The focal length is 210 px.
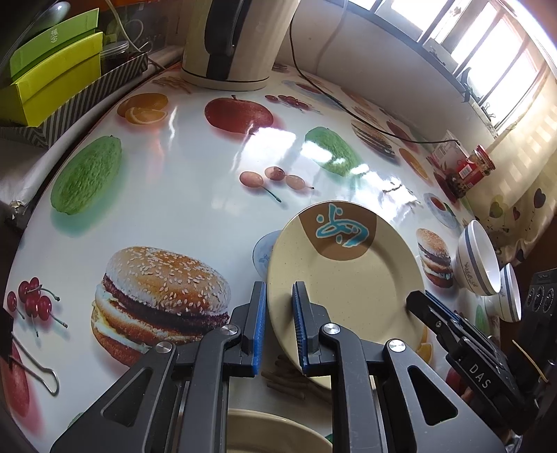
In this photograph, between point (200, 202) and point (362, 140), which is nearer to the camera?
point (200, 202)

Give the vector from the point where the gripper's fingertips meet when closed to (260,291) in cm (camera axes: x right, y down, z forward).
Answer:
(-0.8, -0.5, -2.1)

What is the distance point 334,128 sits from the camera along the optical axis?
0.900ft

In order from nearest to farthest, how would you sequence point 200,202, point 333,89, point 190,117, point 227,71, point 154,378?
point 154,378, point 200,202, point 190,117, point 227,71, point 333,89

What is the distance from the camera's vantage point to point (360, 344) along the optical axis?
68 mm

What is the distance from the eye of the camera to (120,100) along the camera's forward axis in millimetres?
178

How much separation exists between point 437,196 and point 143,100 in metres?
0.485

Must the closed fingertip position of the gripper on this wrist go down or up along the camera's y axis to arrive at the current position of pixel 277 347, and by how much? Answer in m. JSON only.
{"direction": "down", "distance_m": 0.039}

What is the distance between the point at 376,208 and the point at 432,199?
18.0cm

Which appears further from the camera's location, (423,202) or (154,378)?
(423,202)

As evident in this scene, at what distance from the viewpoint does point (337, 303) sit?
14.0 centimetres

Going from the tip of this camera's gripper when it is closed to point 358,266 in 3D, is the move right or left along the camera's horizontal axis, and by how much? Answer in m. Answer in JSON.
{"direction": "right", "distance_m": 0.065}

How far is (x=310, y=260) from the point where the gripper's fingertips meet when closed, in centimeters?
3.3

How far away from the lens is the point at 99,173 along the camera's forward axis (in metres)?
0.133

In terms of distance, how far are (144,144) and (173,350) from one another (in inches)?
7.11

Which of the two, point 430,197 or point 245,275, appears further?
point 430,197

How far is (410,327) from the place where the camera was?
0.457 feet

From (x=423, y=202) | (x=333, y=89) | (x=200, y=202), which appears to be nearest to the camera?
(x=200, y=202)

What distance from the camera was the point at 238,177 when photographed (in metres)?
0.176

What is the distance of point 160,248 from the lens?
12.9 cm

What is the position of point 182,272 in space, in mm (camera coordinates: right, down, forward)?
(-61, 25, 128)

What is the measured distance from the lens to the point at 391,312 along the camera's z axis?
14.7cm

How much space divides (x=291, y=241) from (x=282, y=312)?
0.048 metres

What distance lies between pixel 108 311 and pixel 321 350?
5.01 inches

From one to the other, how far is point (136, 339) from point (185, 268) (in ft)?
0.192

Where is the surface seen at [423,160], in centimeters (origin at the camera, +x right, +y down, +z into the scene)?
(32.0, -16.0, 37.0)

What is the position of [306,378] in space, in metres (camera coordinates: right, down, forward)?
(0.020, 0.097, 0.120)
